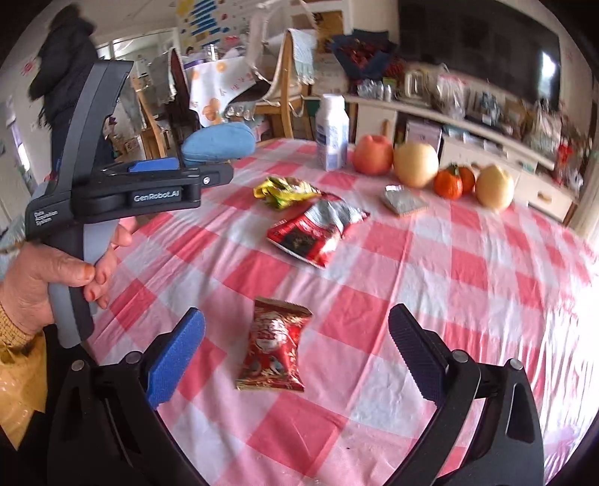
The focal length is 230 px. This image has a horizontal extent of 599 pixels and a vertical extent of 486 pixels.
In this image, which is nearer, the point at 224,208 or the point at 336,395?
the point at 336,395

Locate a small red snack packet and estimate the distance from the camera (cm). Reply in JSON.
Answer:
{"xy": [273, 348], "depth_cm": 14.8}

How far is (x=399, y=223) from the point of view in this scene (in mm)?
272

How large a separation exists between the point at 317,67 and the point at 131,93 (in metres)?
1.31

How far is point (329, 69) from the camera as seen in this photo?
1.17m

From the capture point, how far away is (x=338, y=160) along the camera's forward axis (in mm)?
374

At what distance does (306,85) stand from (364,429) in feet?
5.49

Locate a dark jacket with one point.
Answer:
(67, 75)

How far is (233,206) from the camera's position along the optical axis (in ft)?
1.04

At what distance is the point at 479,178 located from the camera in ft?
0.95

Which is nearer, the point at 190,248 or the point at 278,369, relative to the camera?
the point at 278,369

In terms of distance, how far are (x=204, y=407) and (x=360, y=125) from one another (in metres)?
1.45

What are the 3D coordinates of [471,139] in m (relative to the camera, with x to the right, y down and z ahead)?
(0.992, -0.599, 0.922)

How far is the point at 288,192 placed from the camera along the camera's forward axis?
0.28 metres

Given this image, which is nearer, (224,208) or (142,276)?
(142,276)

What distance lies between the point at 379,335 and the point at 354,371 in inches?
1.51

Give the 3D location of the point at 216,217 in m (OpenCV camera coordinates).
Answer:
(-0.111, -0.038, 0.303)

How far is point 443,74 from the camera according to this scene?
82.3 cm

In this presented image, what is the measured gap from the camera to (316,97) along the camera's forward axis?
128.6 cm
